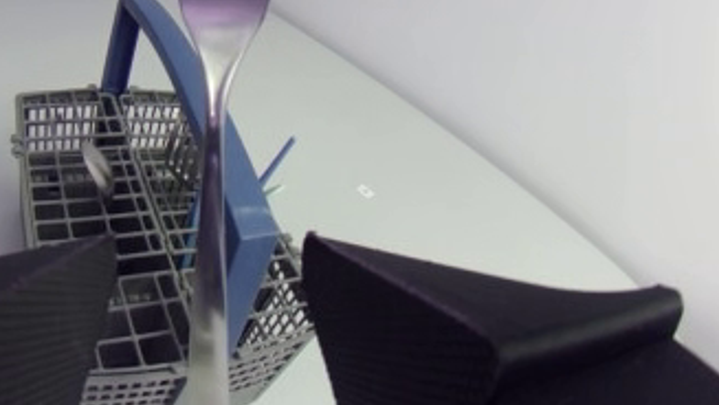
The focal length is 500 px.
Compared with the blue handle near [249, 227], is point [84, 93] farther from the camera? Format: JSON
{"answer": true}
